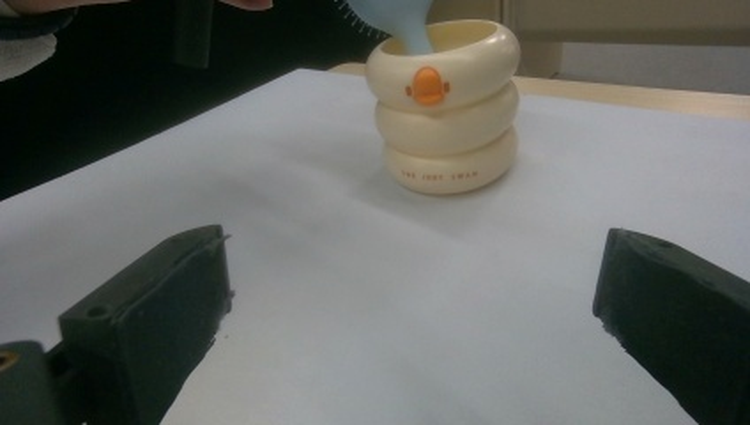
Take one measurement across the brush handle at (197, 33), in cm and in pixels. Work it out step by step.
Real size: about 2.3 cm
Edge pixels: (175, 32), (210, 34)
Apparent size = sqrt((210 - 175)^2 + (34 - 32)^2) = 35 px
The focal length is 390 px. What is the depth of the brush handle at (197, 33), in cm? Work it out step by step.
Distance from the camera = focal length * real size / apparent size = 390 * 2.3 / 35 = 25.6 cm
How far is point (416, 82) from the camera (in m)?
0.226
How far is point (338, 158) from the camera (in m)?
0.362
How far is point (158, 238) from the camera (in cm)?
31.3
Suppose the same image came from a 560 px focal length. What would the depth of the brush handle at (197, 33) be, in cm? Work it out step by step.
Distance from the camera = focal length * real size / apparent size = 560 * 2.3 / 35 = 36.8 cm
